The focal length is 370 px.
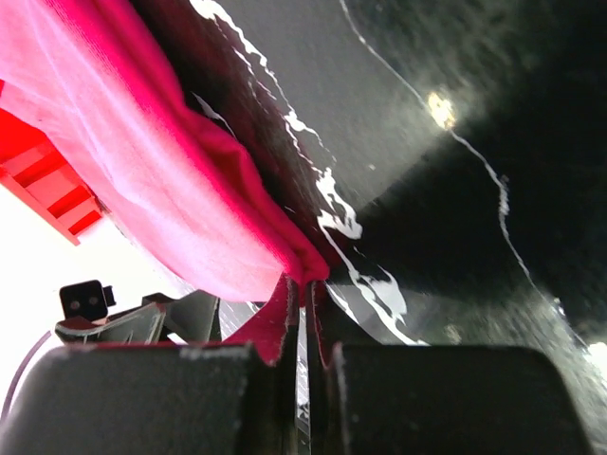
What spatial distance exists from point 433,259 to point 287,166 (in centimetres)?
5.0

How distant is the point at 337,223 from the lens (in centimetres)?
11.2

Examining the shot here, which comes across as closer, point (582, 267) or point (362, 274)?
point (582, 267)

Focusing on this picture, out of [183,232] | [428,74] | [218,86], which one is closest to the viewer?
[428,74]

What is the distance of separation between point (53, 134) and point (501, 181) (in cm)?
29.3

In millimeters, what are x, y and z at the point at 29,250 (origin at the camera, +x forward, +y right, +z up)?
(692, -523, -36)

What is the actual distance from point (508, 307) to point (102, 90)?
136 mm

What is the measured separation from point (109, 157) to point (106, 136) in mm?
11

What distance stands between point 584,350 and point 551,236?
0.029 metres

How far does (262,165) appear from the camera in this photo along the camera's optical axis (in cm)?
12.3

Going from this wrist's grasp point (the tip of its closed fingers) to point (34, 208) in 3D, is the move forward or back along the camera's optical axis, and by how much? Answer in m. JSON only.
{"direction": "forward", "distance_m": 0.305}

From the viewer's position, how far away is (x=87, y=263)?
72.6 centimetres

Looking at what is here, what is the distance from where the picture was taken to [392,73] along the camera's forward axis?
6.5 cm

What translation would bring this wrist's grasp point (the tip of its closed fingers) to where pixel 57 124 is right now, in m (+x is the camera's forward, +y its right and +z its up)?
(0.096, -0.165, 0.091)

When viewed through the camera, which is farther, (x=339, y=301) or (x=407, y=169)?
(x=339, y=301)

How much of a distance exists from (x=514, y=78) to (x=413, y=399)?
0.151 feet

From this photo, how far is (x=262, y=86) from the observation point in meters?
0.095

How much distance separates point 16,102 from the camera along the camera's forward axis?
233 mm

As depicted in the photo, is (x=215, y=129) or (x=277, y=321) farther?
(x=215, y=129)

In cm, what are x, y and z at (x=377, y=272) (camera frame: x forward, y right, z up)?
(11.3, 2.1, -1.2)

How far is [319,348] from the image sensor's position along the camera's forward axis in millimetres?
76

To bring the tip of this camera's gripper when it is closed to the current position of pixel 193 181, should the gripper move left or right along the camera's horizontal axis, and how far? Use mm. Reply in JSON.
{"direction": "left", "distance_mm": 36}

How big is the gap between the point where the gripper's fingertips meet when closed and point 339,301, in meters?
0.017

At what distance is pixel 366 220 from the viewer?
10.0 cm

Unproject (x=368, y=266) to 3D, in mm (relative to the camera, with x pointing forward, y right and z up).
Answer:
(114, 19, -11)

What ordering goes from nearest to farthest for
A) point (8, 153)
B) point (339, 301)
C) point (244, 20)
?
point (244, 20) → point (339, 301) → point (8, 153)

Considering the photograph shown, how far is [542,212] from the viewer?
0.061m
